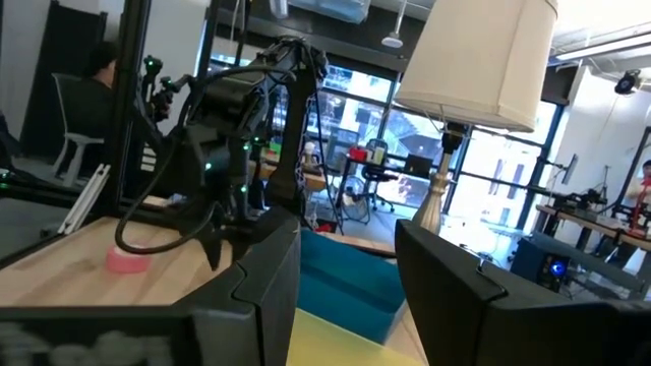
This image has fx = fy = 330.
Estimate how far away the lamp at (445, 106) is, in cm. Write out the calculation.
True span: about 22.5 cm
Edges: (395, 96), (534, 125)
Apparent span = sqrt((534 - 395)^2 + (125 - 96)^2) = 142 px
Distance from the camera = focal length * true span / apparent span = 330 * 22.5 / 142 = 52.3 cm
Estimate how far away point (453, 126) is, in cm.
63.0
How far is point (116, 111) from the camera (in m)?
0.652
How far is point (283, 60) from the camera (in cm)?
50.2
